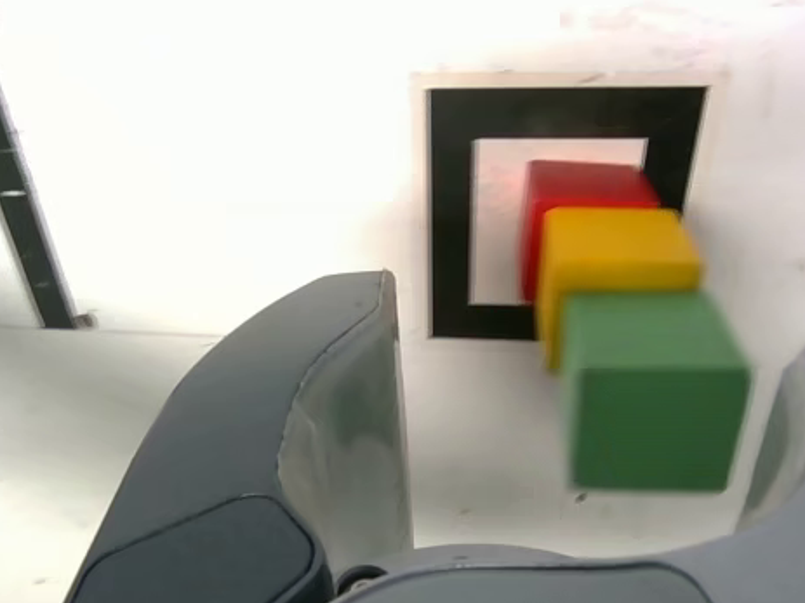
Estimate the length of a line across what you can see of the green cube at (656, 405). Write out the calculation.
True size ~ 5.1 cm
Edge pixels: (656, 294), (656, 489)
Apparent size = 489 - 294 = 195 px
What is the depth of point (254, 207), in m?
0.280
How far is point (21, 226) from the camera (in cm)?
29.9
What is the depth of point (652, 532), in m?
0.346
